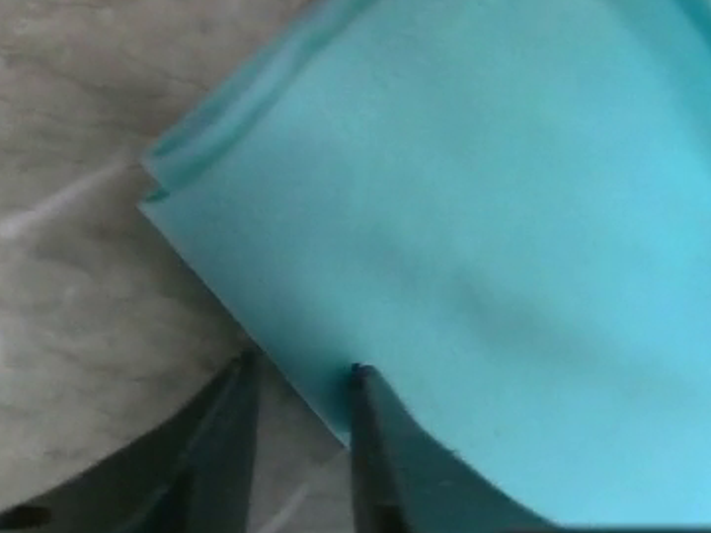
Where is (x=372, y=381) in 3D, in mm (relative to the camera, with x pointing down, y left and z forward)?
(20, -3, 131)

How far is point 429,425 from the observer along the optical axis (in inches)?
6.32

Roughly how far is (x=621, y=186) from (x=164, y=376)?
0.338ft

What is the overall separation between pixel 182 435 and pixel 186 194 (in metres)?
0.052

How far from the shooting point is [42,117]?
133mm

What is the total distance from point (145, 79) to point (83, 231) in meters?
0.030

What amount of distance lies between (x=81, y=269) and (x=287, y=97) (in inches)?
1.92

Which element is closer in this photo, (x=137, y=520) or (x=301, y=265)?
(x=137, y=520)

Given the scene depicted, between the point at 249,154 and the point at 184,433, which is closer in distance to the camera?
the point at 184,433

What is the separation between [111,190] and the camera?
0.139 metres

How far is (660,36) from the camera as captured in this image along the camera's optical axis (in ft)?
0.538

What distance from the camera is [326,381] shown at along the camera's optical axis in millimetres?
154

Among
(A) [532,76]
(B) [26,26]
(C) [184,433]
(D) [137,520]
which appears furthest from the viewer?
(A) [532,76]

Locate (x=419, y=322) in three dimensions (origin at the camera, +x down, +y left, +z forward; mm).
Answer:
(11, -13, 157)

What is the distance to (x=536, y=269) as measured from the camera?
164 mm

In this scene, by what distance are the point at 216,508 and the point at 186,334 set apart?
1.89 inches

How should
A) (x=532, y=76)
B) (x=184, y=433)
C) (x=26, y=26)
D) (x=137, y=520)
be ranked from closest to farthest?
1. (x=137, y=520)
2. (x=184, y=433)
3. (x=26, y=26)
4. (x=532, y=76)

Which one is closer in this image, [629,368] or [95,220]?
[95,220]

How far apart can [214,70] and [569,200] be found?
0.254ft

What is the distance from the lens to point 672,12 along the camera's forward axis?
0.163 meters

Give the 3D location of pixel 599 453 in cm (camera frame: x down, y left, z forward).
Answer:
(4.2, -5.5, 17.5)

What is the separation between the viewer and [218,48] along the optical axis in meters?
0.142

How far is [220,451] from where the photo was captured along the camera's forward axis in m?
0.106
